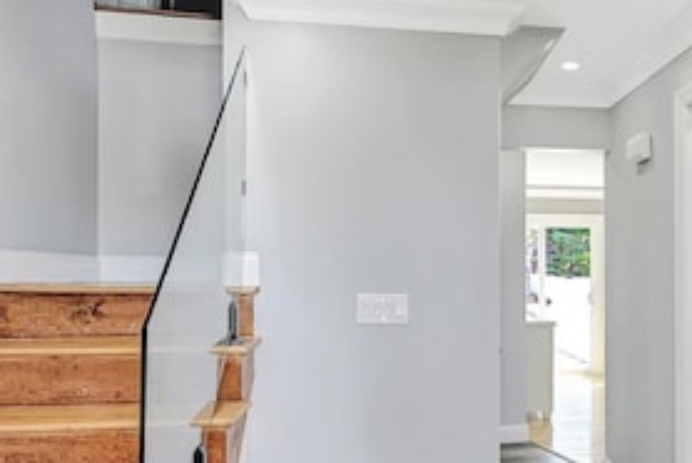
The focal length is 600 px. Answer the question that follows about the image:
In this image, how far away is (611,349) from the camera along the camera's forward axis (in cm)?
377

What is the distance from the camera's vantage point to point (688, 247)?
271 centimetres

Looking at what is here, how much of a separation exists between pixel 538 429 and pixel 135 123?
4129 mm

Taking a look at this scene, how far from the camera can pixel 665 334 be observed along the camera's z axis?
115 inches

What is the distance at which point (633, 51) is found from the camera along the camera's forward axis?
3204 millimetres

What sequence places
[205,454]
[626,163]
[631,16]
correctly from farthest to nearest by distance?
[626,163], [631,16], [205,454]

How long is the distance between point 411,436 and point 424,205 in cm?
111

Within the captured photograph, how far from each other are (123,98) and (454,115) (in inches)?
80.8

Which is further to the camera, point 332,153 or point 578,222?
point 578,222

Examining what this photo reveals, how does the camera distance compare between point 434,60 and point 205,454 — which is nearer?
point 205,454

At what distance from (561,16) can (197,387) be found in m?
2.33

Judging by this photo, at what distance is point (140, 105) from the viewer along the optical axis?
400 centimetres

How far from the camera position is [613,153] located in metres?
3.86

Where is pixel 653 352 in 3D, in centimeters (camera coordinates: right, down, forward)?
(176, 69, 306)

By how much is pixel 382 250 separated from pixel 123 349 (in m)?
1.11

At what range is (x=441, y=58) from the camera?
2920mm

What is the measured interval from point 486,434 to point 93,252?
2.46 m

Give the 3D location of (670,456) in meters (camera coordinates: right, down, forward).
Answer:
(1.74, 1.22, 2.82)

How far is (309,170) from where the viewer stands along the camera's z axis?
2.96 metres

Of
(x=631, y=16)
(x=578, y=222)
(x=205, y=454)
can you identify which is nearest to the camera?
(x=205, y=454)

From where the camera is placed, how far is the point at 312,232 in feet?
9.65

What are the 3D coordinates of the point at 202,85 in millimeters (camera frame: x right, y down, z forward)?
(-752, -839, 3984)
